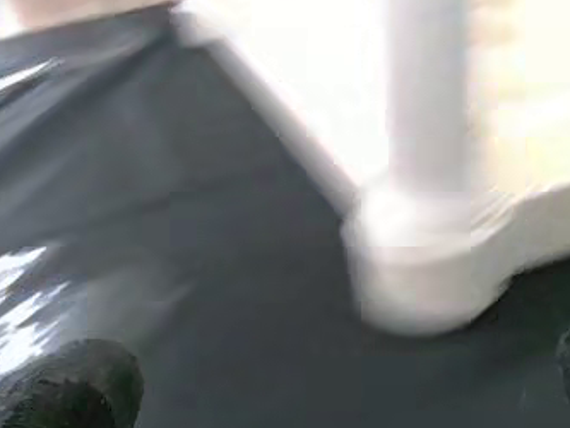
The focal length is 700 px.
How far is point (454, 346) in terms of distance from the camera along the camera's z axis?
26.9 cm

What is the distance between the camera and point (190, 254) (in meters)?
0.360

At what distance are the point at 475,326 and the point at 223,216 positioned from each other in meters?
0.162

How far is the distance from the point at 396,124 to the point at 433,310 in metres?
0.072

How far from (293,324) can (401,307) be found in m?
0.048

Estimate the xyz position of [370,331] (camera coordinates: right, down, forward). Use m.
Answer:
(0.035, 0.048, 0.283)

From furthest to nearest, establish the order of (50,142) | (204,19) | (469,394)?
(204,19)
(50,142)
(469,394)

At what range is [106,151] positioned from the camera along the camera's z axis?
48.9 cm

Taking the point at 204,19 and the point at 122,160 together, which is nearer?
the point at 122,160

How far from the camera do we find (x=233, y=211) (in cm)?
39.3

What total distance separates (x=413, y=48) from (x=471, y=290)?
0.305 feet

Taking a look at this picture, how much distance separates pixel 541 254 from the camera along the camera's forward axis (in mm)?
298

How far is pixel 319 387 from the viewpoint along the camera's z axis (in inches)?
10.27

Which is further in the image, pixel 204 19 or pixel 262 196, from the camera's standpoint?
pixel 204 19

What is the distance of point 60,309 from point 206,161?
6.02 inches

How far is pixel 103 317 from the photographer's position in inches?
12.62

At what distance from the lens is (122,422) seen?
9.3 cm

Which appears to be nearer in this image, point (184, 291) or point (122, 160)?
point (184, 291)

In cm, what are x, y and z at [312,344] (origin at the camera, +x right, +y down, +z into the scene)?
(1.2, 5.3, 28.2)

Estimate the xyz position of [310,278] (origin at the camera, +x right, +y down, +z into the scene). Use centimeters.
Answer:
(1.2, 3.0, 32.4)

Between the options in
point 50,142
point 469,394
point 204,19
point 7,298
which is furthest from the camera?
point 204,19

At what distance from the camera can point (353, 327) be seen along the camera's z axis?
286 mm

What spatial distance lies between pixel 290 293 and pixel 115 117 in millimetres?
285
